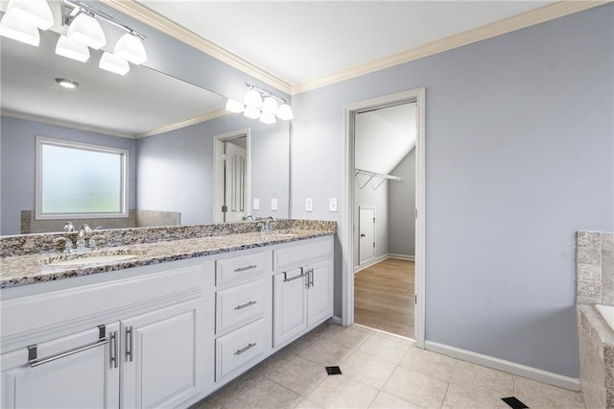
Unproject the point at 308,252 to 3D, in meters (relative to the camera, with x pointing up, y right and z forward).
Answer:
(-0.39, 0.01, 2.29)

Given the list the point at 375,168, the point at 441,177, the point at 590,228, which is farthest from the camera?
the point at 375,168

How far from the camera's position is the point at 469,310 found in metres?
2.01

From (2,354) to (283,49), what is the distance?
2.26 meters

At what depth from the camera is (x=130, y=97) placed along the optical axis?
5.88 feet

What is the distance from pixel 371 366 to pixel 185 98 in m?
2.30

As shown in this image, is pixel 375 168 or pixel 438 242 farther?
pixel 375 168

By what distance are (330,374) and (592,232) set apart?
5.80 ft

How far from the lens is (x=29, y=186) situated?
4.59 ft

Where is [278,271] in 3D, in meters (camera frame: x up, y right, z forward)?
(-0.46, -0.20, 1.98)

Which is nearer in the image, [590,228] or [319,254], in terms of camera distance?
[590,228]

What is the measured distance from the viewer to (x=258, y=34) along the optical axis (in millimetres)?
2018

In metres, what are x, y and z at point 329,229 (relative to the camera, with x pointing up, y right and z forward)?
(-0.23, 0.21, 2.63)

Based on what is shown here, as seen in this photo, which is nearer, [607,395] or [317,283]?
[607,395]

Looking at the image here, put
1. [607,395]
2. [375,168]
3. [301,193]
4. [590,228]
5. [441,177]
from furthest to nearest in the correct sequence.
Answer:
1. [375,168]
2. [301,193]
3. [441,177]
4. [590,228]
5. [607,395]

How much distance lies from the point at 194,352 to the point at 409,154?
5.16 meters

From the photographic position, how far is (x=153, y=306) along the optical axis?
1.28 metres

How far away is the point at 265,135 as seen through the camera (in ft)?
8.96

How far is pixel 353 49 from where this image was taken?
2.21 m

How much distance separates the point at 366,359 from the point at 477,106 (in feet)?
6.37

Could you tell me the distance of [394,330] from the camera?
2488 mm

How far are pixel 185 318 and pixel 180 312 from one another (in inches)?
1.7

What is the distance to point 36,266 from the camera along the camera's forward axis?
3.70ft
